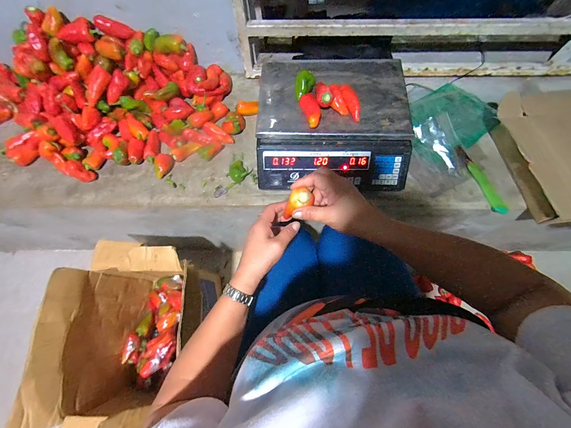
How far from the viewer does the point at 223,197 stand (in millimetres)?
588

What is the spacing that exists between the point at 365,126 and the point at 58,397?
90.3 centimetres

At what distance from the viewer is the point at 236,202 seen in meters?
0.591

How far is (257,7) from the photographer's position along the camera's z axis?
0.637m

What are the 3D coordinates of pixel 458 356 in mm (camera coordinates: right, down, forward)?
(142, 117, 200)

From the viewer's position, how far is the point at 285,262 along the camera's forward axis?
0.435m

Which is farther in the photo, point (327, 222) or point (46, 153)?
point (46, 153)

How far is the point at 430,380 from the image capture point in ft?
0.624

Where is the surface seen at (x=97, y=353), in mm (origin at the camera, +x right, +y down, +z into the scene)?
(-517, 383, 668)

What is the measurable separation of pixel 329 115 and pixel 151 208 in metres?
0.482

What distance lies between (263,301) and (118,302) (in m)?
0.607

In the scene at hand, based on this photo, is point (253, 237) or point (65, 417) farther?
point (65, 417)

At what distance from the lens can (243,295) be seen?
343mm

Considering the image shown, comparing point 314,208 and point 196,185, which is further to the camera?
point 196,185

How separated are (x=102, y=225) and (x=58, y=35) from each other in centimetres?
48.7

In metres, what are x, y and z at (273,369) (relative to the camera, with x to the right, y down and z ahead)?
(-0.009, 0.125, 0.195)

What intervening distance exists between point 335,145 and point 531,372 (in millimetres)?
453

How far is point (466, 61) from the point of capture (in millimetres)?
692

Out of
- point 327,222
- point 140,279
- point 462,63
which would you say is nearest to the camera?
point 327,222

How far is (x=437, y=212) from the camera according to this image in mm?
588

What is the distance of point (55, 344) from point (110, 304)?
0.183m

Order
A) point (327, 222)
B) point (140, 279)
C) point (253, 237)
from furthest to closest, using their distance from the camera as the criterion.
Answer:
point (140, 279), point (253, 237), point (327, 222)

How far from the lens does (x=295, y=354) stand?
202 mm
